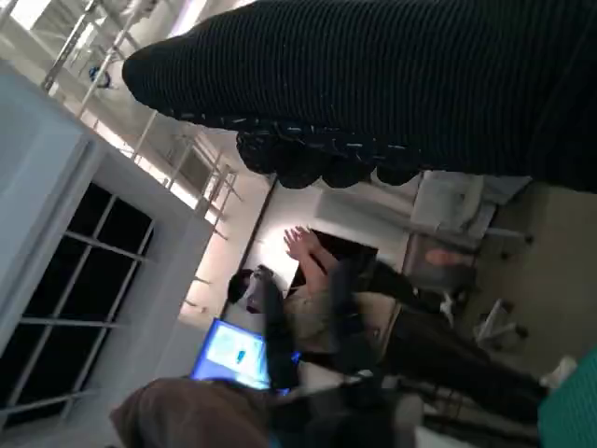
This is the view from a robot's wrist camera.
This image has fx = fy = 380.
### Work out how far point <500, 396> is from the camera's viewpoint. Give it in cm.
It's 149.7 centimeters away.

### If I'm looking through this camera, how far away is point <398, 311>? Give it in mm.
It's 1635 millimeters away.

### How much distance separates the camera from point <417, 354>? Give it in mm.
Around 1551 millimeters.

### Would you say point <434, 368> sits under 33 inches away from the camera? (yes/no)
no

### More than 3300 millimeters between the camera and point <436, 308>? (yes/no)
no

